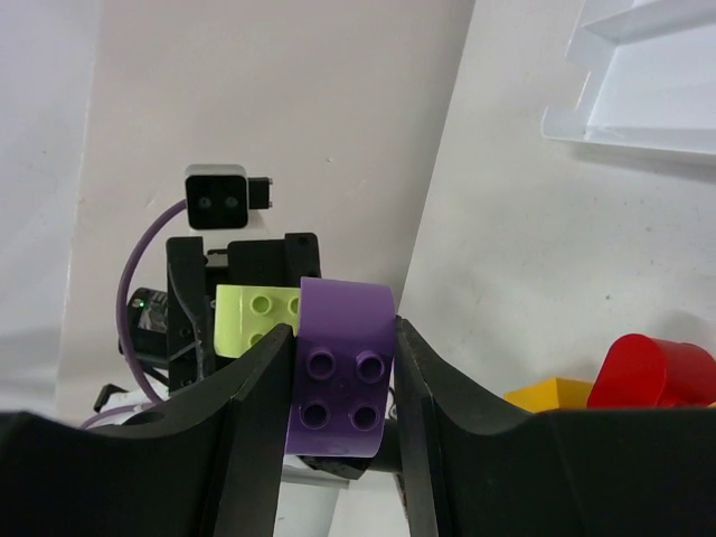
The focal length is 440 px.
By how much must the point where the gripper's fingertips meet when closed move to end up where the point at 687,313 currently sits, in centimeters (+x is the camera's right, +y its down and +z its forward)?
(17.3, 0.2, 7.5)

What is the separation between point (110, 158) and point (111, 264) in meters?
0.17

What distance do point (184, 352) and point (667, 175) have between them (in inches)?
11.83

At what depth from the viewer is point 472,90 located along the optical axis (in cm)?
60.0

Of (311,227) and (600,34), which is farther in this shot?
(311,227)

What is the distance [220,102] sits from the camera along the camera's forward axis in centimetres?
70.3

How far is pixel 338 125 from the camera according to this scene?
0.74m

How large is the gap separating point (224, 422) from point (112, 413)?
498 mm

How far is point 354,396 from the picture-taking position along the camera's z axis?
13.9 cm

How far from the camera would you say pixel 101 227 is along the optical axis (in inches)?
28.31

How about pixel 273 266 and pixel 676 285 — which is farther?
pixel 273 266

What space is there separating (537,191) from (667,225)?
0.15m

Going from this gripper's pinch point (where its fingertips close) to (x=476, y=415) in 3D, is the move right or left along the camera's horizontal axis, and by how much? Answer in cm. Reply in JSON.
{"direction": "right", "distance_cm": 2.4}

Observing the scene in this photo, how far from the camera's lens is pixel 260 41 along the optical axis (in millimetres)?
690

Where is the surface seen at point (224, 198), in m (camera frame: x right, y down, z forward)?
(-0.095, -0.051, 0.309)

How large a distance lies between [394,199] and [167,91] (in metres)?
0.41

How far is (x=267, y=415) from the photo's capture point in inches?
3.93

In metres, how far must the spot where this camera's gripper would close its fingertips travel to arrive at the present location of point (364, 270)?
0.66

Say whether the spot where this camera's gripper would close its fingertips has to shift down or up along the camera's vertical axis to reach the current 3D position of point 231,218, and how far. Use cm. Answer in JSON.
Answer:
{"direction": "up", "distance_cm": 5.7}

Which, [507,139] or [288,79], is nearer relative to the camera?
[507,139]

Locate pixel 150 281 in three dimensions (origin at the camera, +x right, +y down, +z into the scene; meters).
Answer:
(-0.358, 0.017, 0.752)

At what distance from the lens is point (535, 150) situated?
0.41 meters

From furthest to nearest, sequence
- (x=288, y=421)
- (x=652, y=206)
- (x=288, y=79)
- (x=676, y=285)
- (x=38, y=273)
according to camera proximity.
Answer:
(x=38, y=273) → (x=288, y=79) → (x=652, y=206) → (x=676, y=285) → (x=288, y=421)

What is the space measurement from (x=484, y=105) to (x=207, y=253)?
1.328 feet

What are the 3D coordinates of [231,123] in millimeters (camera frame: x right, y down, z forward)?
(-209, -239, 713)

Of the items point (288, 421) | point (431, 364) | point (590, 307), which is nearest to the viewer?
point (431, 364)

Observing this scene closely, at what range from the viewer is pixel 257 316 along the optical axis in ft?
0.62
